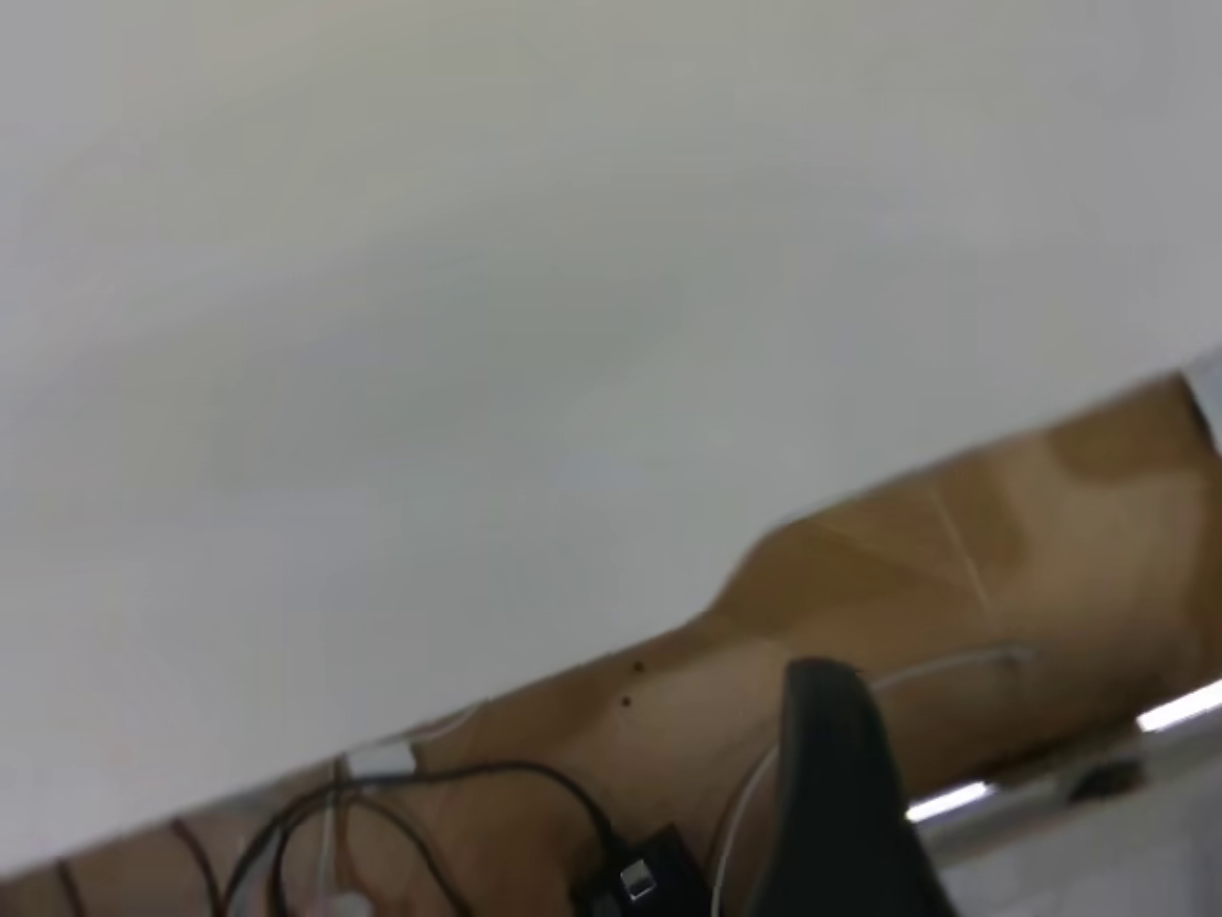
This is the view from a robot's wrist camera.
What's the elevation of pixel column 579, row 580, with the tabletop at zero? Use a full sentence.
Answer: Pixel column 579, row 580 is 0.0 cm above the tabletop.
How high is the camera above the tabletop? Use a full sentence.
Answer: The lens's height over the tabletop is 44.2 cm.
